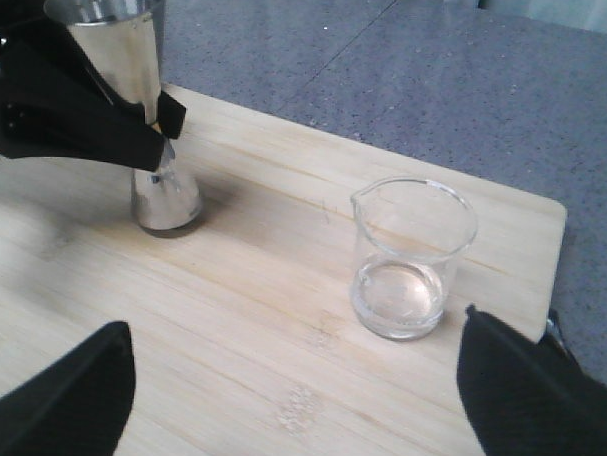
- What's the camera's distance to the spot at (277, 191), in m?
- 0.297 meters
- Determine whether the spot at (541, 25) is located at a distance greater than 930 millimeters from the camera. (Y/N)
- N
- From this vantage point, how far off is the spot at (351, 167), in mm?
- 315 millimeters
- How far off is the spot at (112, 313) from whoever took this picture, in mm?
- 234 millimeters
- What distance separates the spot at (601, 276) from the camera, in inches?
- 11.0 inches
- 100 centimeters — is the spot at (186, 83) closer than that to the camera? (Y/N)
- Y
